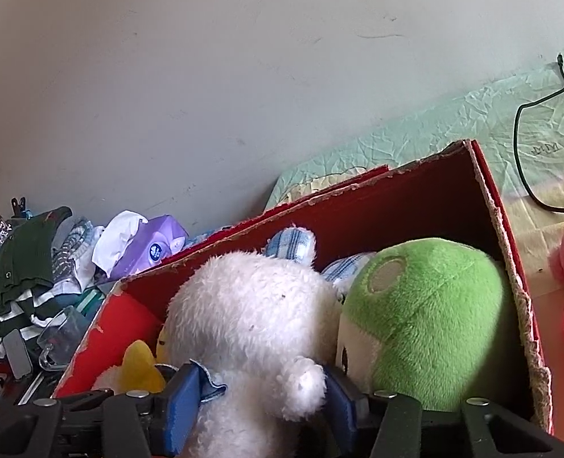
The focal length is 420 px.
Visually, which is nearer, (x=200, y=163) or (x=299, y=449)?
(x=299, y=449)

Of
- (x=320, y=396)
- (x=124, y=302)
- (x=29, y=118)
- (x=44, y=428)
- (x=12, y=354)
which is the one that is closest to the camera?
(x=44, y=428)

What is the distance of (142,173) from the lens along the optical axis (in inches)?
30.05

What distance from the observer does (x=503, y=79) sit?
1.721ft

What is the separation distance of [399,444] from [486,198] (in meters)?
0.13

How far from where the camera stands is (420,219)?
0.24m

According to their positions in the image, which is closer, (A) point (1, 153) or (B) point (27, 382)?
(B) point (27, 382)

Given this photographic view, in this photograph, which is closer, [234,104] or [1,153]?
[234,104]

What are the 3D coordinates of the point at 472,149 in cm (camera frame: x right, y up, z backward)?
(9.6, 4.2, -19.8)

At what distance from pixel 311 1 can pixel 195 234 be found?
49.0 centimetres

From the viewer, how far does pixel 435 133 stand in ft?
1.69

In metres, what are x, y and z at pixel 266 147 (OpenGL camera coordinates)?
(-0.025, 0.133, -0.686)

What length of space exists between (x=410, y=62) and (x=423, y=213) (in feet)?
1.34

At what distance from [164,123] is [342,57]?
31.6 cm

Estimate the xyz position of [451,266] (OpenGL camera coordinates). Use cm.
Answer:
(5.4, -1.1, -12.7)

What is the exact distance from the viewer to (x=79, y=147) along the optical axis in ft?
2.46

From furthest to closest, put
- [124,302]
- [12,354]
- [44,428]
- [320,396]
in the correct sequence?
1. [12,354]
2. [124,302]
3. [320,396]
4. [44,428]

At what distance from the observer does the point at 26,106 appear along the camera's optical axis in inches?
27.87

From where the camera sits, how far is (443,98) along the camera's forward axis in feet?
1.89

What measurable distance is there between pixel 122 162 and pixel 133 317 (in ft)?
1.63

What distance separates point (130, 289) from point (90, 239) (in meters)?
0.45

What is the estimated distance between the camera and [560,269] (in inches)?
9.01

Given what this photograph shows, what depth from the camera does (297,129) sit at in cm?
65.7
